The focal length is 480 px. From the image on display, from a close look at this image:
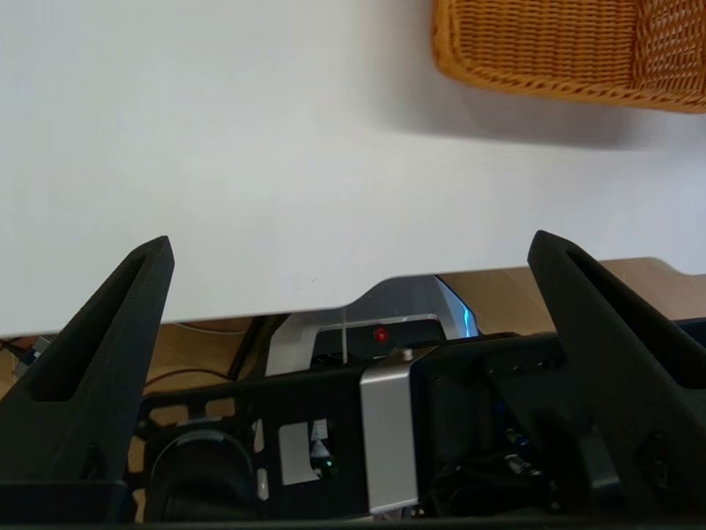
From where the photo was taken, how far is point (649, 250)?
1.817 ft

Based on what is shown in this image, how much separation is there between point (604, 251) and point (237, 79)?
0.42 metres

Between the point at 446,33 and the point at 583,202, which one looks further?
the point at 583,202

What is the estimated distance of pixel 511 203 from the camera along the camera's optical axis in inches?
19.92

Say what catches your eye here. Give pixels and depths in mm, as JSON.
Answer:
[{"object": "orange basket", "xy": [581, 51], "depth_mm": 527}]

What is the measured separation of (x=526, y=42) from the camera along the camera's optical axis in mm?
511

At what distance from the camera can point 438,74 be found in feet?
1.59

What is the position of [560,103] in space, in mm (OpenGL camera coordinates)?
(221, 173, -523)

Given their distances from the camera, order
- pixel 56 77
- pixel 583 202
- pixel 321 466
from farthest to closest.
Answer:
pixel 583 202, pixel 321 466, pixel 56 77

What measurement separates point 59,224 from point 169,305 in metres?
0.12

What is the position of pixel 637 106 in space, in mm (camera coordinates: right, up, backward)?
(257, 144, -446)

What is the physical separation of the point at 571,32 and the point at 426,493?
1.675 feet

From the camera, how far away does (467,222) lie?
492 millimetres

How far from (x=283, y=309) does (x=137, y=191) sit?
0.17 metres

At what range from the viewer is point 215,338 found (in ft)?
3.79

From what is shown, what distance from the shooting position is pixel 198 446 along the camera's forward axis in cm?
39.0

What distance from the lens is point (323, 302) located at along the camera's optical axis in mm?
452

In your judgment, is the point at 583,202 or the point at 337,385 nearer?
the point at 337,385
